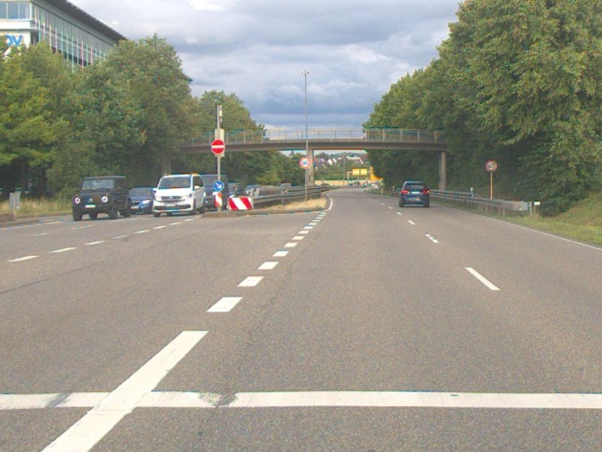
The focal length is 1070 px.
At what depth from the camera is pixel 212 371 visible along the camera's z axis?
8.70 m

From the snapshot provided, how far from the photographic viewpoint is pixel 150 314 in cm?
1267

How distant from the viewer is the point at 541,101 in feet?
167

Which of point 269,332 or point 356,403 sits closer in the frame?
point 356,403

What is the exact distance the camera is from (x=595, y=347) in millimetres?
9953

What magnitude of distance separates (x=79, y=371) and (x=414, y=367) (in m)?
2.69

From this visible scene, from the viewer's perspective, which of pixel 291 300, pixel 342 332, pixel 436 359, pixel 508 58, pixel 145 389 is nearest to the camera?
pixel 145 389

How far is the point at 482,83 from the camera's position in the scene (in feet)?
162

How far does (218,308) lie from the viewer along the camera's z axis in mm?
13099

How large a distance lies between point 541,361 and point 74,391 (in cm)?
384

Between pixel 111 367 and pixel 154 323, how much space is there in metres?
2.67

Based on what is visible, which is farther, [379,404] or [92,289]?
[92,289]

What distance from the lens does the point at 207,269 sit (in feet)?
61.6

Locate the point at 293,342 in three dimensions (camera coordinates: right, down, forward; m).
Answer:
(-0.06, 1.05, 10.24)

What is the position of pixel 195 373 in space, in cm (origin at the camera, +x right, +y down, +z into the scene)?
(-83, 111, 865)

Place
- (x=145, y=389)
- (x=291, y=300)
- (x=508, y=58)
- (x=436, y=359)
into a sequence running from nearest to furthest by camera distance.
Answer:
(x=145, y=389) < (x=436, y=359) < (x=291, y=300) < (x=508, y=58)

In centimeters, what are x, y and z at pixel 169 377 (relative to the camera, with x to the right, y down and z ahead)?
(-101, 111, 845)

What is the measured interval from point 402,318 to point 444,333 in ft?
4.03

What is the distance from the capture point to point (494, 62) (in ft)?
163

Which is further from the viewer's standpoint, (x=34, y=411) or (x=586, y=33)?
(x=586, y=33)

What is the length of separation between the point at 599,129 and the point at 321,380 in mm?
43859

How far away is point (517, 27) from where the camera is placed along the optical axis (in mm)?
48671

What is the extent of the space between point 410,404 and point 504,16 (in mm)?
44889
